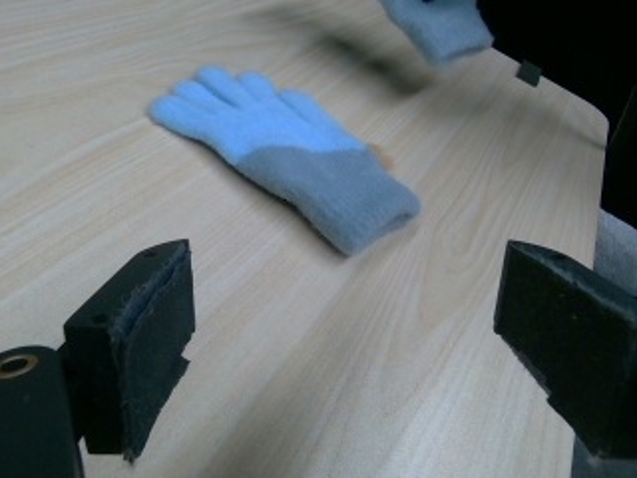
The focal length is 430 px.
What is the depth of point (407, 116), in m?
0.283
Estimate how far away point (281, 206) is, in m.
0.195
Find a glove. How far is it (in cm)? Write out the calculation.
Location: (265, 126)
Opposite edges: (190, 79), (400, 227)
Span in pixels = √((400 - 190)² + (227 - 79)²) = 257 px
Real span ≈ 13.3 cm
Distance = focal length · real span / span in pixels = 430 · 13.3 / 257 = 22.3 cm
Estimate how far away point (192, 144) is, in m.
0.203
